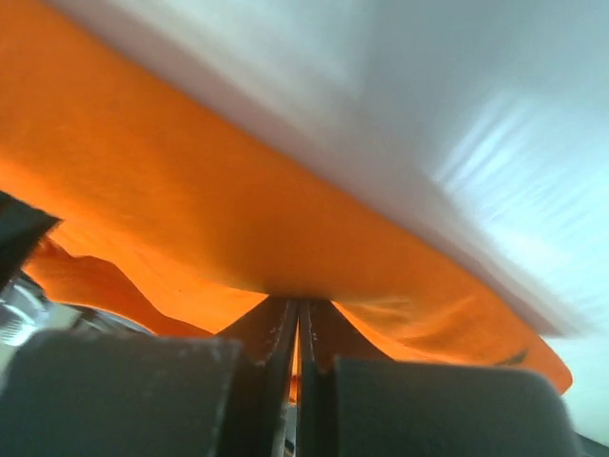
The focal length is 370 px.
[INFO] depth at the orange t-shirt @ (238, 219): 115 mm
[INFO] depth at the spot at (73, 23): 95 mm
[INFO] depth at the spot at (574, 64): 69 mm
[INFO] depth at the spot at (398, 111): 89 mm
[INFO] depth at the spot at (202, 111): 106 mm
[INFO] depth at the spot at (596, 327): 148 mm
